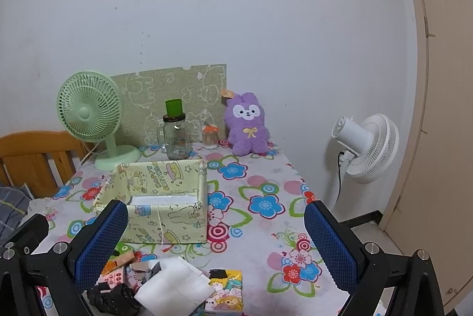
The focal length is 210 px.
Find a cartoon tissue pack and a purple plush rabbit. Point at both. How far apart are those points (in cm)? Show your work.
Cartoon tissue pack: pixel (226, 292), depth: about 23.5 cm
Purple plush rabbit: pixel (247, 124), depth: about 66.7 cm
Offset across the image: about 27.1 cm
Depth offset = 66.7 - 23.5 = 43.2 cm
Straight-line distance = sqrt(offset across the image^2 + depth offset^2) = sqrt(27.1^2 + 43.2^2) = 51.0 cm
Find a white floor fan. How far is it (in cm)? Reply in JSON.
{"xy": [368, 148], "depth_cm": 64.4}
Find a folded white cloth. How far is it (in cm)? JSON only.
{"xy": [174, 290], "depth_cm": 21.7}
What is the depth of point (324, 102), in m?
0.786
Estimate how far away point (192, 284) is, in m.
0.230
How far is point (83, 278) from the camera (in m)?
0.057
